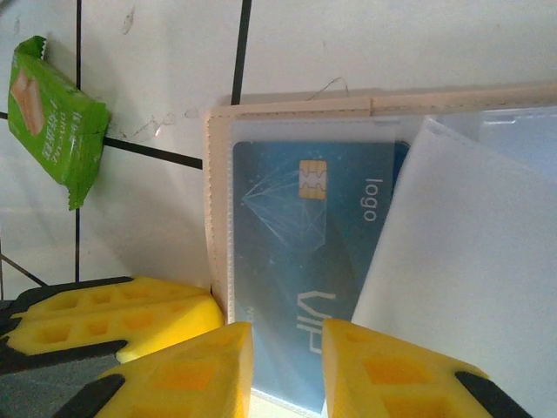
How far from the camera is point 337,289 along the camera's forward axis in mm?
99

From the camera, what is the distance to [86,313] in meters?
0.12

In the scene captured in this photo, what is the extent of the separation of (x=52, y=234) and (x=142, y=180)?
93 millimetres

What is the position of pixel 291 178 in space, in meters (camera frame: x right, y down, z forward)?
(0.004, -0.010, 0.102)

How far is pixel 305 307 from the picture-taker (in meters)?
0.10

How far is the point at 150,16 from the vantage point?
0.14 m

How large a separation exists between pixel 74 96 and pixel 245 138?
0.312 feet

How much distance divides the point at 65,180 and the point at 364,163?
140 millimetres

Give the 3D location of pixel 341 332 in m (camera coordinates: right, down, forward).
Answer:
(0.015, 0.028, 0.081)

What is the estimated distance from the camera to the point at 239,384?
73 mm

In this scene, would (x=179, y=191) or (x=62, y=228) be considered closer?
(x=179, y=191)

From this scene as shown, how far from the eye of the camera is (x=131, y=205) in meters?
0.16

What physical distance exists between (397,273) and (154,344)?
0.07m

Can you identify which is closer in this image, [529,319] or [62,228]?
[529,319]

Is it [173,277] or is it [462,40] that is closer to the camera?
[462,40]

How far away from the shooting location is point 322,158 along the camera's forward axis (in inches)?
3.80

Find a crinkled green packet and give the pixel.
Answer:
(52, 109)

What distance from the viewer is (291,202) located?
10.3 centimetres
